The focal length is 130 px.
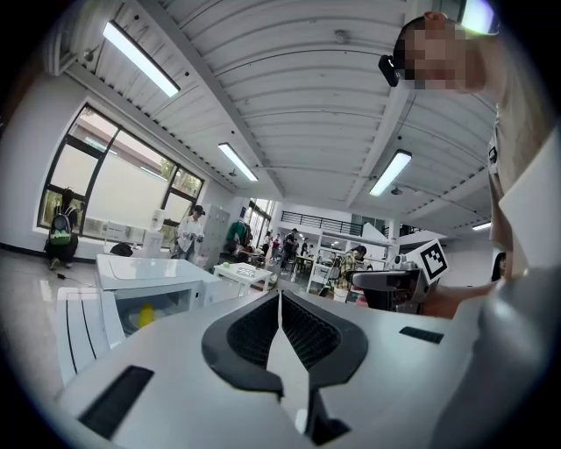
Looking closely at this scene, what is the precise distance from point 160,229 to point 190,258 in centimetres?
92.8

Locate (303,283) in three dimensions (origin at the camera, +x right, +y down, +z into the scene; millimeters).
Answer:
(689, 1697, 3683)

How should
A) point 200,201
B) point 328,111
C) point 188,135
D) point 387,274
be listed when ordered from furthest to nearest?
point 200,201 → point 188,135 → point 328,111 → point 387,274

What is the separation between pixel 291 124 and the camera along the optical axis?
1.581 m

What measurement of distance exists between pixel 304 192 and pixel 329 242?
1.550m

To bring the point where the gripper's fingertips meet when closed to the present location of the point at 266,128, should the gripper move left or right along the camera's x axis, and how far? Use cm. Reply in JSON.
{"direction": "left", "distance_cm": 20.8}

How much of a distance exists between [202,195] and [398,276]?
422.3cm

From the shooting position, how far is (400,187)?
2.107 metres

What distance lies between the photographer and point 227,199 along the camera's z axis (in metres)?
4.406

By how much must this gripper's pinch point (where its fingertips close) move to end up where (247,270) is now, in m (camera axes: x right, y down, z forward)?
(-0.501, 0.625, 1.820)

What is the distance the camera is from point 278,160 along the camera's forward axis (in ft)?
8.224

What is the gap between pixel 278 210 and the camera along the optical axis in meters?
5.026

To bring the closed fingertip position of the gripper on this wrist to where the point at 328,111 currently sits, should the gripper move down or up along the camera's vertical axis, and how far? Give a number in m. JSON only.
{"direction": "up", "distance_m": 1.423}

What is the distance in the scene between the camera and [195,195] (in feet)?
11.411

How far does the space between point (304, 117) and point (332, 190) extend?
209.6 cm

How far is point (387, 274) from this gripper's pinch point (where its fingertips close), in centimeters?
25.1

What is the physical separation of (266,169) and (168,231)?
2.971 meters

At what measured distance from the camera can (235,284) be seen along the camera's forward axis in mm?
2880

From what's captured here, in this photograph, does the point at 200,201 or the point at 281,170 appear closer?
the point at 281,170

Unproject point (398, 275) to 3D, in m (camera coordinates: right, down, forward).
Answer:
(0.243, 0.103, 0.211)

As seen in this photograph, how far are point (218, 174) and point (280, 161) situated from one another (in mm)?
2169

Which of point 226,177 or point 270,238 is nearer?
point 226,177

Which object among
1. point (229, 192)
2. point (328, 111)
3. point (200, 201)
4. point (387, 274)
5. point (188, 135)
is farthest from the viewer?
point (229, 192)

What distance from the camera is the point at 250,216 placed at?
5008mm

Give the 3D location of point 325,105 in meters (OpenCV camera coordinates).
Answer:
(0.525, -1.392, 1.183)

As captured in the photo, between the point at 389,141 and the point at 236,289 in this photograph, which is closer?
the point at 389,141

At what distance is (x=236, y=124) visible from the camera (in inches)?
60.76
